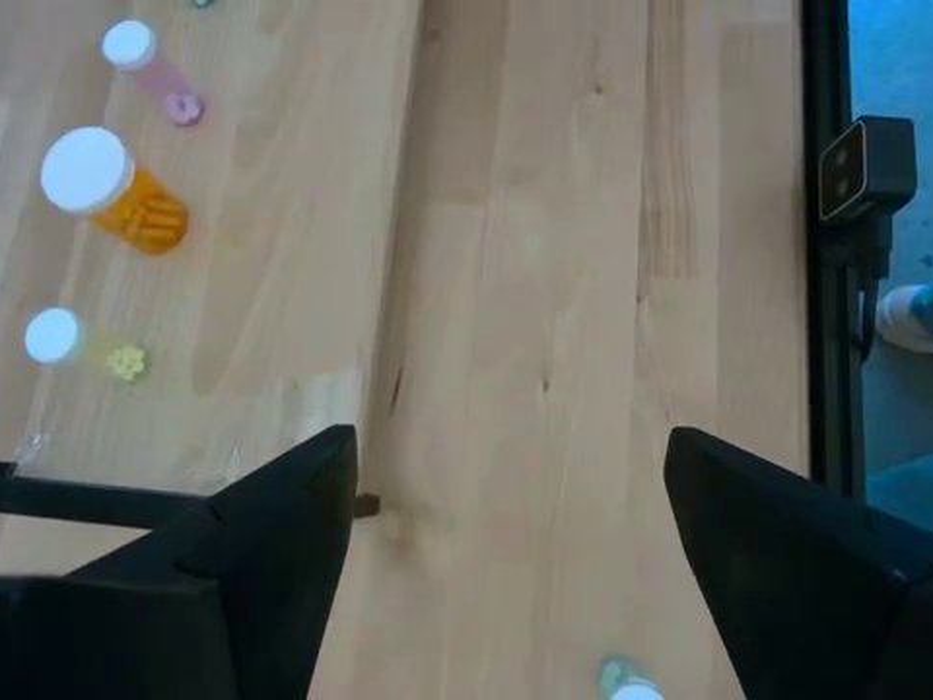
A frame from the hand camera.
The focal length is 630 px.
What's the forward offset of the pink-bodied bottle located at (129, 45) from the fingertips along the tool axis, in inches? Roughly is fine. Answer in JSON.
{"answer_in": 11}
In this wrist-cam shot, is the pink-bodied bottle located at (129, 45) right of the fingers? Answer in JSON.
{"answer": false}
